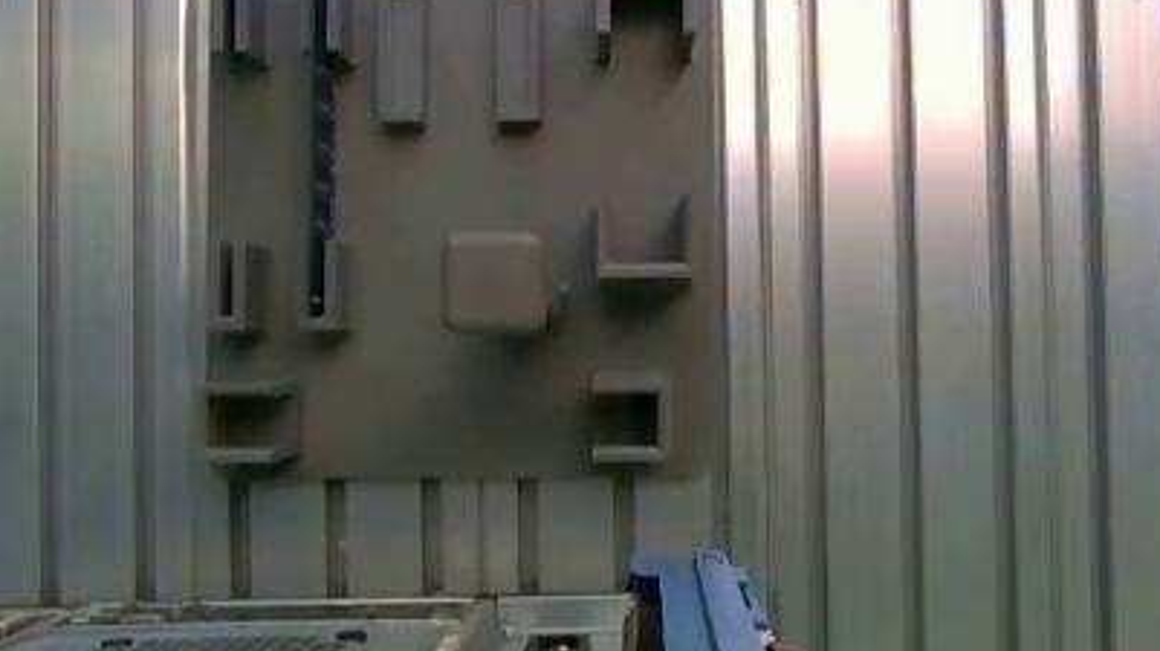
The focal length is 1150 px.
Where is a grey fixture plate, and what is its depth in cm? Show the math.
Position in the image: (467, 172)
Edge pixels: (209, 215), (718, 215)
Apparent span = 718 − 209 = 509 px
Physical span ≈ 20.7 cm
Depth = focal length × physical span / apparent span = 1150 × 20.7 / 509 = 46.8 cm
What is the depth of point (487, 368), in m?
0.464
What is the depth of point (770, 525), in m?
0.472
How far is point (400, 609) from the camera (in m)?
0.450
